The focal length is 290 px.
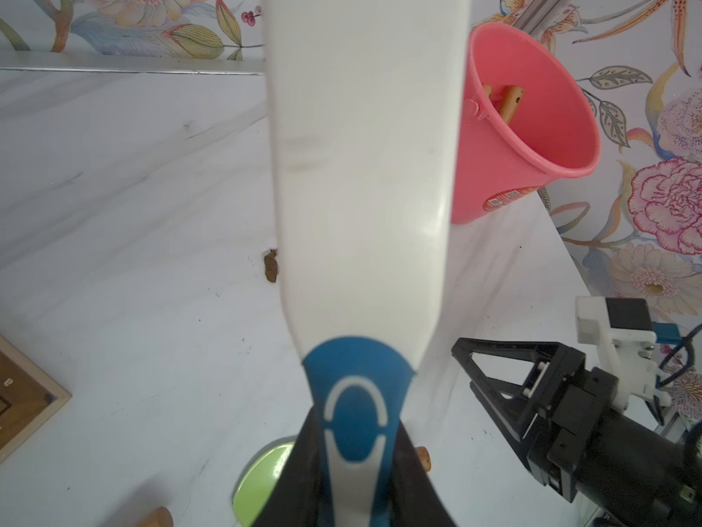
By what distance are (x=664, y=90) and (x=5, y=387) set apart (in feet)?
2.837

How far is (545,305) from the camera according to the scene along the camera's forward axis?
50.1 centimetres

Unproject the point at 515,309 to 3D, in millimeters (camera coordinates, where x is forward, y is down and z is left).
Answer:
(470, 68, -262)

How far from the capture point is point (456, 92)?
0.050 metres

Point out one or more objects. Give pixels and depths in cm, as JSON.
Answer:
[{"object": "coral-pink bucket", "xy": [542, 137], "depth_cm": 42.0}, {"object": "white brush", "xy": [360, 181], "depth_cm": 5.2}]

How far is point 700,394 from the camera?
517mm

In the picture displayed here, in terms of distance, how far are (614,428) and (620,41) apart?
0.620 metres

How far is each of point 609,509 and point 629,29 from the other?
0.664m

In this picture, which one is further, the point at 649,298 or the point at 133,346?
the point at 649,298

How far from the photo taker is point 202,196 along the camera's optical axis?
341mm

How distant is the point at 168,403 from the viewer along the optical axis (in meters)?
0.273

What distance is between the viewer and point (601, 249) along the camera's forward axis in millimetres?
588

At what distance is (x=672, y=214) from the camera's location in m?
0.490

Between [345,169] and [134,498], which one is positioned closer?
[345,169]

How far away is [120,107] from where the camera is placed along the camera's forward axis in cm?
33.7

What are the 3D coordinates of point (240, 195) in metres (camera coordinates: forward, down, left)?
(0.358, -0.078, 0.134)

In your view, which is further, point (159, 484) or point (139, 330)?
point (139, 330)

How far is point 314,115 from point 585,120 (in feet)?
1.567
